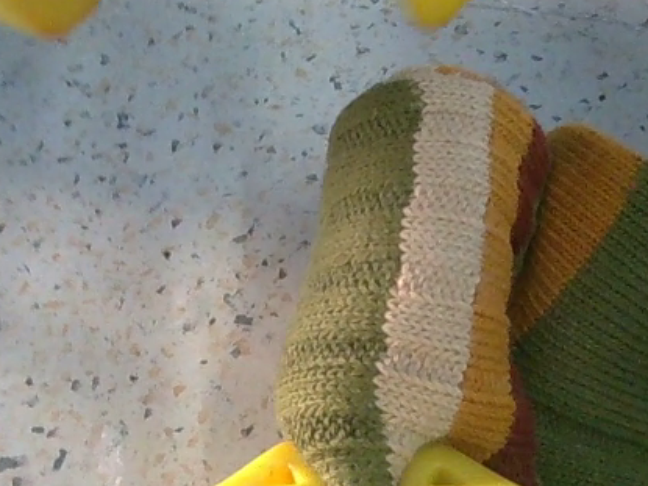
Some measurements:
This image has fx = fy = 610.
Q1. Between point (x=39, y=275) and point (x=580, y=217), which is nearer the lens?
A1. point (x=580, y=217)

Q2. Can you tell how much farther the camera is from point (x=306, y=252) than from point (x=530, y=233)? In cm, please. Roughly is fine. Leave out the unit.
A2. 3

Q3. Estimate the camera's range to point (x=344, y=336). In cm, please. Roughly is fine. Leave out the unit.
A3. 8

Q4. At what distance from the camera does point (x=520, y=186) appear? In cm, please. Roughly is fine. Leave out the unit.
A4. 10

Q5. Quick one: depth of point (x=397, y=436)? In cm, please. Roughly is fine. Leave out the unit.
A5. 8

